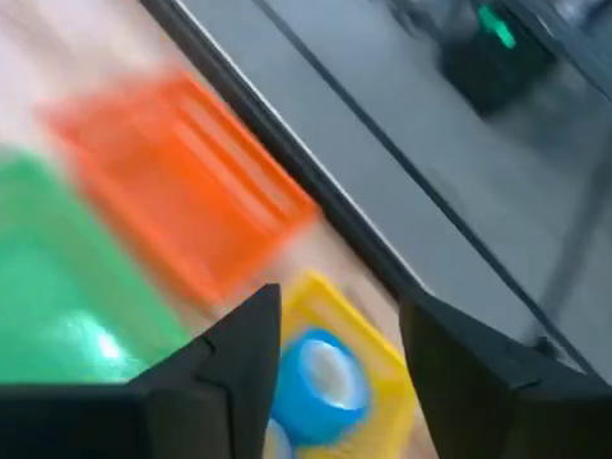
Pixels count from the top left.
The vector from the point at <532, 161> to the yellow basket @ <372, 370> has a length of 268.2 centimetres.
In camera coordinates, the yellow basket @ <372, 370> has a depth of 29.1 centimetres.
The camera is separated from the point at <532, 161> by 255.4 centimetres.
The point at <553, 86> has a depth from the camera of 321.9 centimetres.
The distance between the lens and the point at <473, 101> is 261.1 centimetres.
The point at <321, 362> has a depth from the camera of 24.9 centimetres.
